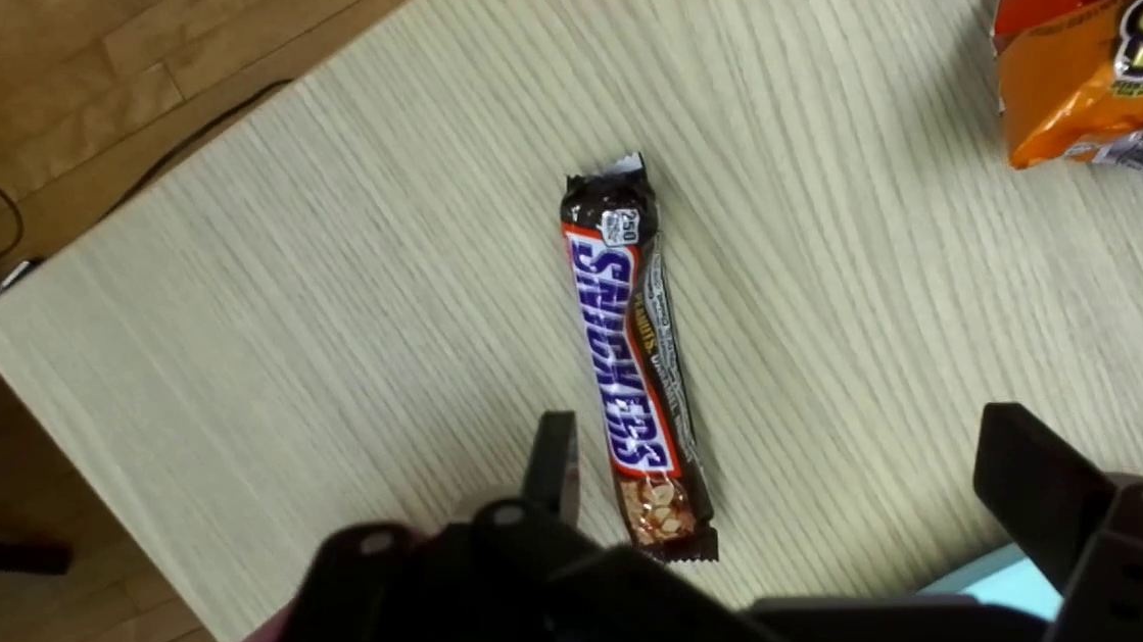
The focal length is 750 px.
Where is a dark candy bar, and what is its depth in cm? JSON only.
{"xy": [606, 211], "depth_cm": 22.4}
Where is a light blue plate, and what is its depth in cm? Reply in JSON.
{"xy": [1001, 579], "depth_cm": 26.6}
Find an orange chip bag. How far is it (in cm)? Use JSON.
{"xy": [1142, 73], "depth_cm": 17.4}
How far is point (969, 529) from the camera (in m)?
0.272
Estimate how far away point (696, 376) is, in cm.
26.3
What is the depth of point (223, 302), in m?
0.262
